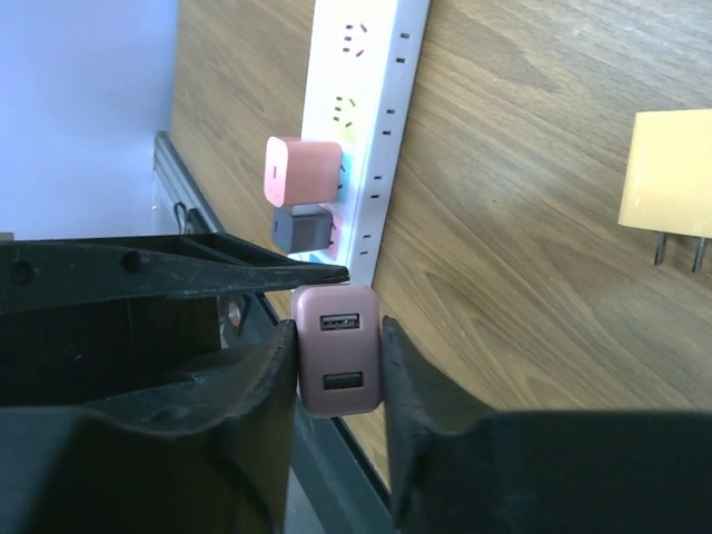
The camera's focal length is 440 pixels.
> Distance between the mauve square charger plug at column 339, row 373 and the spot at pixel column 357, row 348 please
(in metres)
0.009
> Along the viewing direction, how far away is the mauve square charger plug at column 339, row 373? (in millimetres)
135
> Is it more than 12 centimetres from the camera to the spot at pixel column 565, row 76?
Yes.
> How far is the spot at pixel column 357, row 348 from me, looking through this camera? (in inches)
5.4
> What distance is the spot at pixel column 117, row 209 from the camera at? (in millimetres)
772
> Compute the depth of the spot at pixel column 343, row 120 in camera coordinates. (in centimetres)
28.3
